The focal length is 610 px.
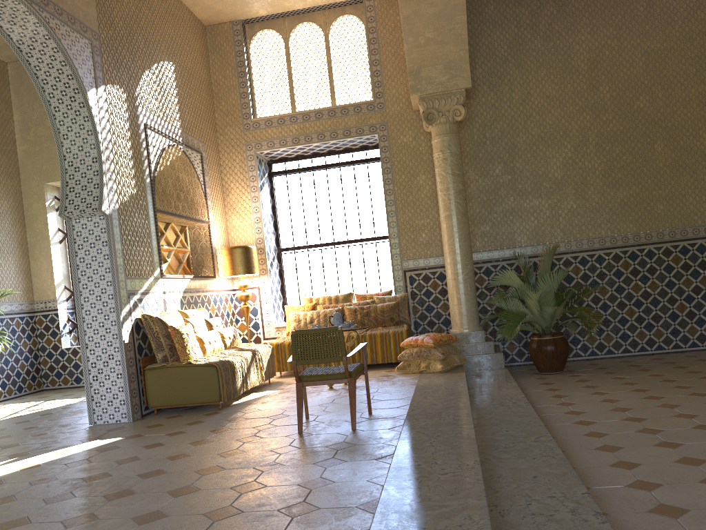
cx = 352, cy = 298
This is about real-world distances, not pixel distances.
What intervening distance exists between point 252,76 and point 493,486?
1167 centimetres

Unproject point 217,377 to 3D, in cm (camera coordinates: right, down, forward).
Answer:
(-206, 119, 926)

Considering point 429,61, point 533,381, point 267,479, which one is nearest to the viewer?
point 267,479

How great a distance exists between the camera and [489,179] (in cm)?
1304

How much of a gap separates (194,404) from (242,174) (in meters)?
6.32

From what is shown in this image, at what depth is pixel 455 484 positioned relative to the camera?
4776mm

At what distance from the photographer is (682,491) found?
511 centimetres

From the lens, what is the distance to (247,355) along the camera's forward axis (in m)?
10.6

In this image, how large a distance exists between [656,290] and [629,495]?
863 centimetres

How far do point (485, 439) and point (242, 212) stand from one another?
352 inches

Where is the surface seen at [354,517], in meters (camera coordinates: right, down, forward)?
(0.01, 1.54, 4.29)

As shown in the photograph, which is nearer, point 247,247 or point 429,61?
point 429,61

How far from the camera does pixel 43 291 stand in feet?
48.4

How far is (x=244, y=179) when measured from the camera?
13903 mm

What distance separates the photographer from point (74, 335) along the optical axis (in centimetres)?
1524

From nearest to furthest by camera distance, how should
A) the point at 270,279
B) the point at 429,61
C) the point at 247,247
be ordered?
the point at 429,61
the point at 247,247
the point at 270,279

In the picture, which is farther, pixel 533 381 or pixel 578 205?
pixel 578 205

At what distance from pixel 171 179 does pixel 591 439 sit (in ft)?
27.6

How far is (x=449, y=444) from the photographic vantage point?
597 centimetres

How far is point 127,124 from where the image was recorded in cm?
993

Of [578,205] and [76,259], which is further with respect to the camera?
[578,205]

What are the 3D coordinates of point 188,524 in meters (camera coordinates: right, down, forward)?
(-1.21, 1.66, 4.50)

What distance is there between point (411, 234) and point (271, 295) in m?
3.47
